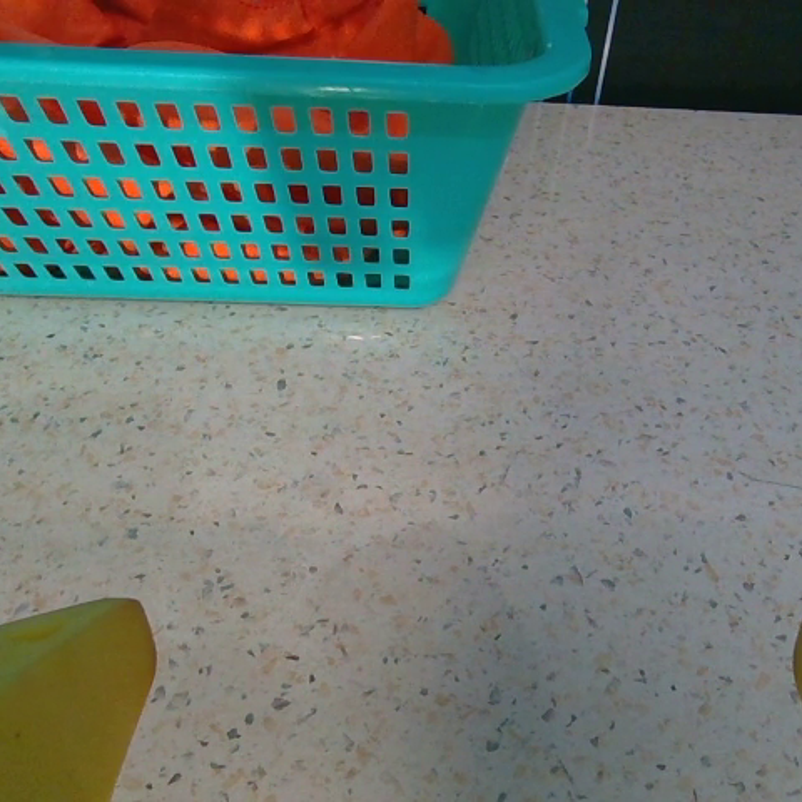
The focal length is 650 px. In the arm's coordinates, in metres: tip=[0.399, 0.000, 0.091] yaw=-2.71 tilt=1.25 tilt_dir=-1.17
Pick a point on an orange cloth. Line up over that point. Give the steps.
Orange cloth: at (314, 29)
Where the gripper would land: (445, 786)
Offset right in the picture ≈ -0.068 m
Offset up in the picture ≈ 0.265 m
Picture right, in the arm's axes = (cos(yaw), sin(yaw)) = (cos(-2.71), sin(-2.71)) = (-0.908, -0.418)
Picture up, in the arm's axes = (-sin(yaw), cos(yaw)) = (0.418, -0.908)
Move = offset right * picture right + offset up * picture up = -0.068 * (-0.908, -0.418) + 0.265 * (0.418, -0.908) = (0.173, -0.212) m
Target = tip + move = (0.399, 0.000) + (0.173, -0.212) = (0.572, -0.212) m
Length of the move = sqrt(0.173^2 + (-0.212)^2) = 0.274 m
Lined up before moving (within 0.02 m)? 0.274 >= 0.02, so no
